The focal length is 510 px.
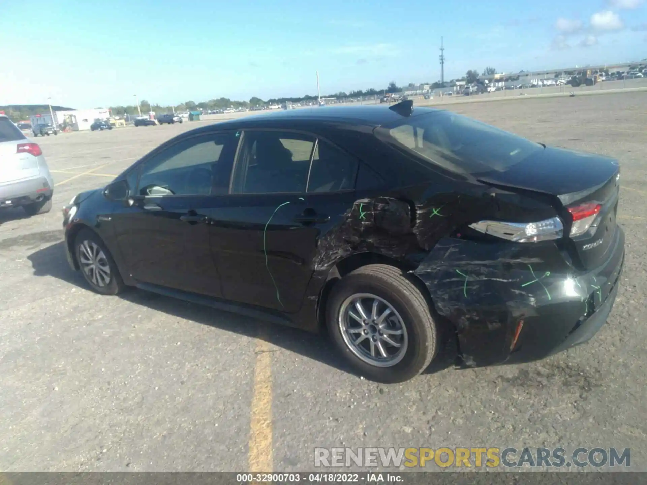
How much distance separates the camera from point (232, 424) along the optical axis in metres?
3.12

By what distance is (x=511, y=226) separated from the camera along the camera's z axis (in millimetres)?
2791

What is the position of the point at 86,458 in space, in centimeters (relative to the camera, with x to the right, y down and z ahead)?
(-137, 125, 293)

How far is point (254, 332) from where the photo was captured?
423 cm

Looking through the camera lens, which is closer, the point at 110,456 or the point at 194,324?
the point at 110,456

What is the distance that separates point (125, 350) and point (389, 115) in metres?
2.81

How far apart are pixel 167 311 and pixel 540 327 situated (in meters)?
3.38

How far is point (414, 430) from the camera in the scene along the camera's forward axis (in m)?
2.90

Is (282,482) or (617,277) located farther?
(617,277)

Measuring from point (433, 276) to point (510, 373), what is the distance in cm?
94

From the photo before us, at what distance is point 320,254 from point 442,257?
84 centimetres

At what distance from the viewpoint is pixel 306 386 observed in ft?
11.2

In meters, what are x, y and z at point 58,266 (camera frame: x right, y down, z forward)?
(-3.29, 0.30, 6.29)

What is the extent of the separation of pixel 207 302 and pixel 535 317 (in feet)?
8.42

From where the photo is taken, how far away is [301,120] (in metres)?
3.77

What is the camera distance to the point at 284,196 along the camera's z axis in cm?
361

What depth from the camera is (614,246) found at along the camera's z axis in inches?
127

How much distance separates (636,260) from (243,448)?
4.10m

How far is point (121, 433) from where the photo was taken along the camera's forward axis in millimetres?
3111

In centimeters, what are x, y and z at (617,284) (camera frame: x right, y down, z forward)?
(189, 27, 325)

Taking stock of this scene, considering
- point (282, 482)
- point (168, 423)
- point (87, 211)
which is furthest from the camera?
point (87, 211)

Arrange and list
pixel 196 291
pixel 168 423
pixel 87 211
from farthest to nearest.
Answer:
1. pixel 87 211
2. pixel 196 291
3. pixel 168 423
